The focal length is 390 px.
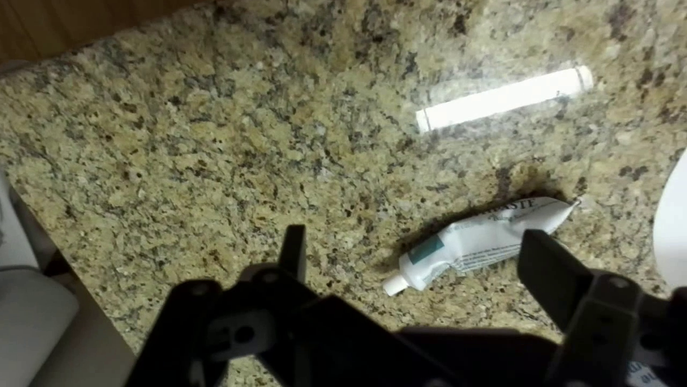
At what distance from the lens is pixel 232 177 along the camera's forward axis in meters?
0.336

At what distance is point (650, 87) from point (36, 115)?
0.473m

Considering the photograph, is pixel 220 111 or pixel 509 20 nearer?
pixel 509 20

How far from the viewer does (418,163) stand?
12.66 inches

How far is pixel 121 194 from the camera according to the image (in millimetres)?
349

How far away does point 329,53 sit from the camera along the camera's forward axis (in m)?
0.286

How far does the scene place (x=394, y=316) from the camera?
1.306 ft

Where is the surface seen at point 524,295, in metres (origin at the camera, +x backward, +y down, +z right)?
(-0.379, 0.097, 0.174)

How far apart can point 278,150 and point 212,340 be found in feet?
0.782

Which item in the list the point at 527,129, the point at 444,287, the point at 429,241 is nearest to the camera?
the point at 527,129

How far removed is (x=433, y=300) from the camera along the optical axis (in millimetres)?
386

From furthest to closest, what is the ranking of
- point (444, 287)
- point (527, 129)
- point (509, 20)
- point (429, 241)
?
point (444, 287)
point (429, 241)
point (527, 129)
point (509, 20)

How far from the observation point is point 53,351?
0.880 m

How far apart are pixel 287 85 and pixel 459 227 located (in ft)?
0.595

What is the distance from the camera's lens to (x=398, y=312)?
0.396 metres

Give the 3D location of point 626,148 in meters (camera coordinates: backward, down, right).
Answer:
(-0.305, -0.037, 0.219)

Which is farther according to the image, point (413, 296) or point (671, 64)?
point (413, 296)

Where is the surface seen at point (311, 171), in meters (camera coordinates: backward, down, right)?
(-0.330, -0.020, -0.027)

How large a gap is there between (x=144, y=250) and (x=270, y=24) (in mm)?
241

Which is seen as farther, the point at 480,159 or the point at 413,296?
the point at 413,296

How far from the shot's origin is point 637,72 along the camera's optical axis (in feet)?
0.919

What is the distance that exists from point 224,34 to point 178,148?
0.101 meters

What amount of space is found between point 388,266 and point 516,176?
137 mm
